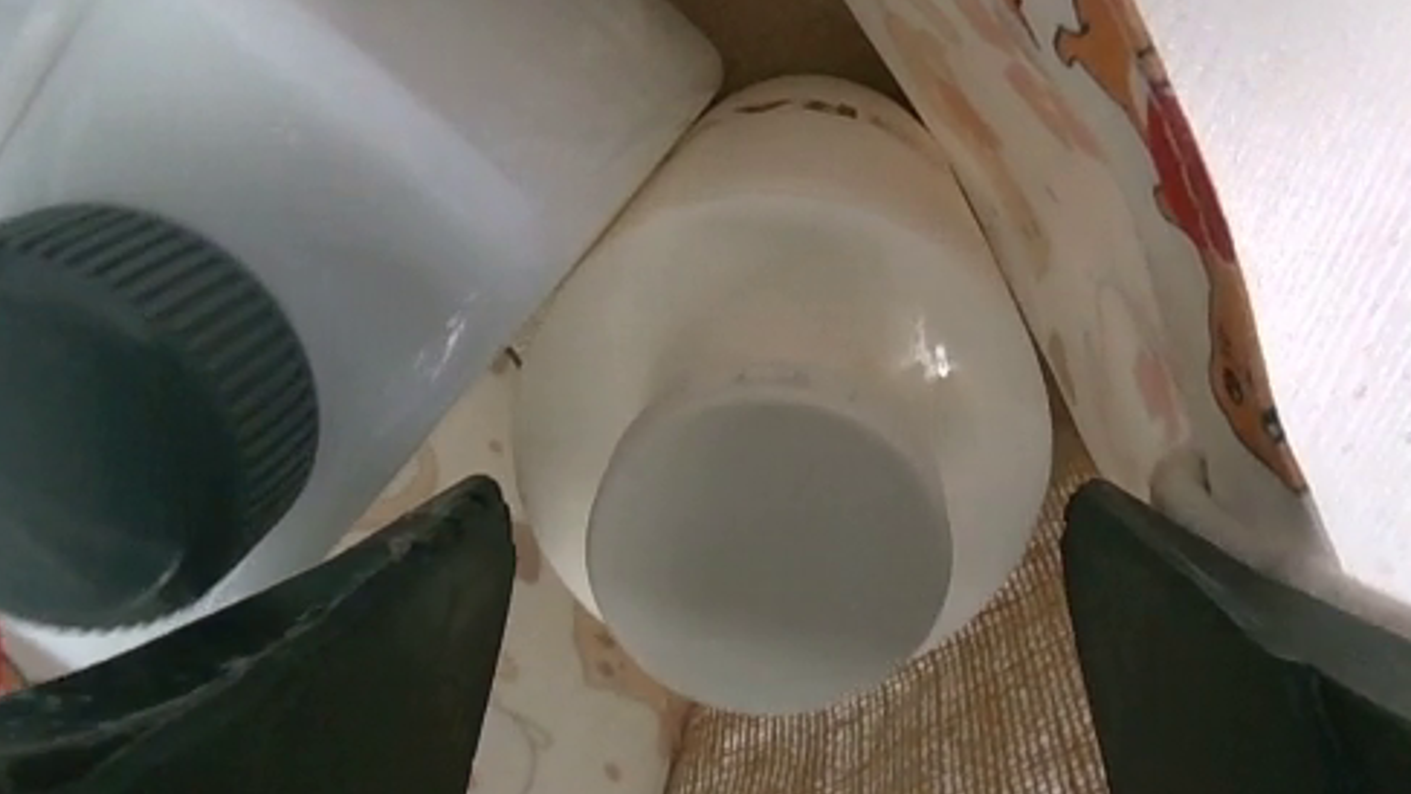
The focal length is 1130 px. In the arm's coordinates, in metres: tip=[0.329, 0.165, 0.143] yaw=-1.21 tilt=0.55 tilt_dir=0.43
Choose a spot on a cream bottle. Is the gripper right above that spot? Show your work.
Cream bottle: pixel (772, 450)
Going straight down, the gripper lands at: (787, 500)
Error right in the image ≈ 0.000 m
Error up in the image ≈ 0.019 m
Image right, in the arm's axes = (cos(yaw), sin(yaw)) = (cos(-1.21), sin(-1.21)) = (0.353, -0.936)
Image up, in the arm's axes = (-sin(yaw), cos(yaw)) = (0.936, 0.353)
Move = error right × image right + error up × image up = 0.000 × (0.353, -0.936) + 0.019 × (0.936, 0.353) = (0.018, 0.007) m
New position = tip + move = (0.329, 0.165) + (0.018, 0.007) = (0.347, 0.172) m
Length of the move = √(0.018² + 0.007²) = 0.019 m
Lined up (within 0.02 m)? 0.019 < 0.02, so yes
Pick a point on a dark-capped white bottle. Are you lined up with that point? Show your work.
Dark-capped white bottle: pixel (102, 404)
Going straight down, the gripper lands at: (787, 500)
Error right in the image ≈ -0.051 m
Error up in the image ≈ 0.033 m
Image right, in the arm's axes = (cos(yaw), sin(yaw)) = (cos(-1.21), sin(-1.21)) = (0.353, -0.936)
Image up, in the arm's axes = (-sin(yaw), cos(yaw)) = (0.936, 0.353)
Move = error right × image right + error up × image up = -0.051 × (0.353, -0.936) + 0.033 × (0.936, 0.353) = (0.013, 0.059) m
New position = tip + move = (0.329, 0.165) + (0.013, 0.059) = (0.342, 0.224) m
Length of the move = √(0.013² + 0.059²) = 0.060 m
Lined up (within 0.02 m)? 0.060 ≥ 0.02, so no
